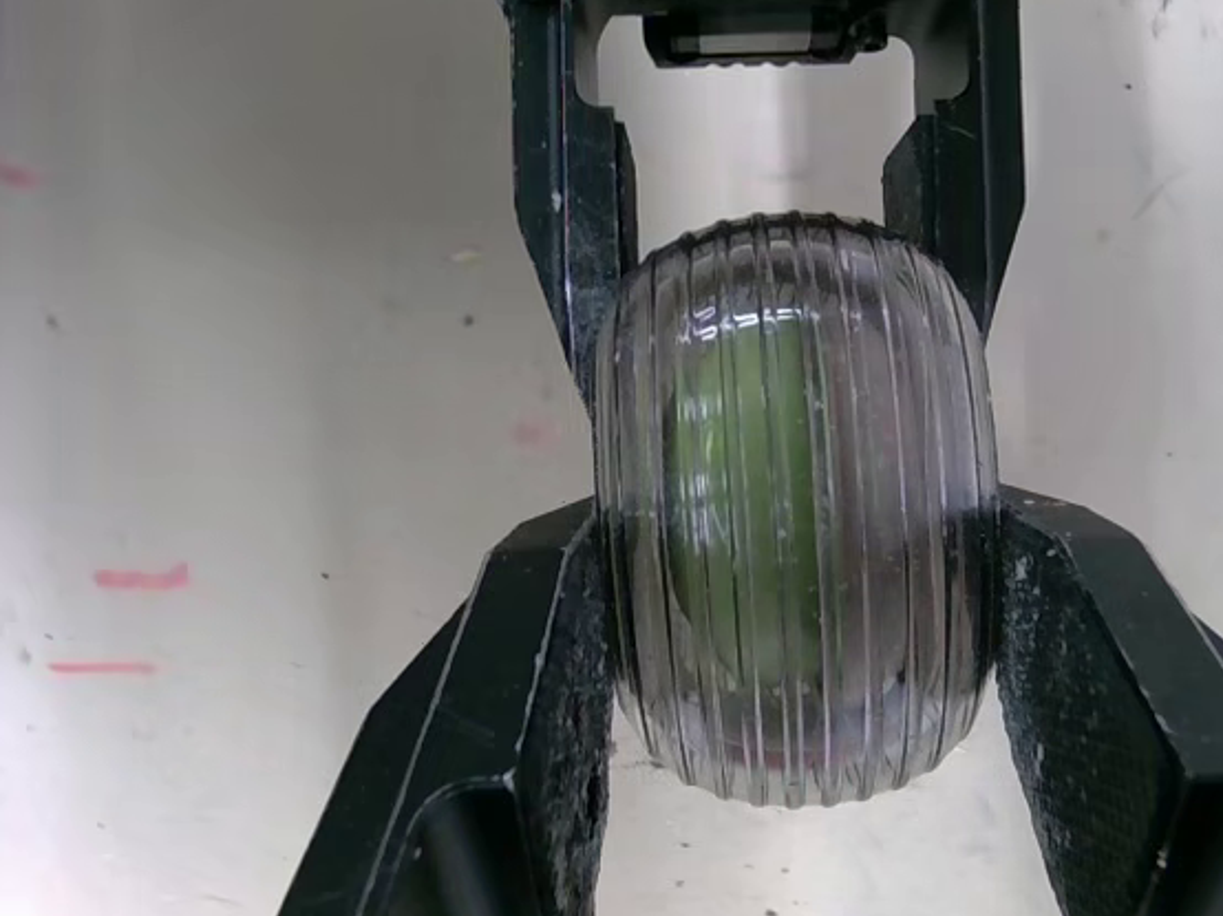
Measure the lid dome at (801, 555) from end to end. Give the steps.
Actual span: about 6.5 cm
Endpoints: (780, 215), (817, 804)
Span in pixels = sqrt((817 - 780)^2 + (804 - 215)^2) = 590 px
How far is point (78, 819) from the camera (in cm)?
18.9
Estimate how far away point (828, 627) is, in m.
0.084
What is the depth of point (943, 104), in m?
0.109
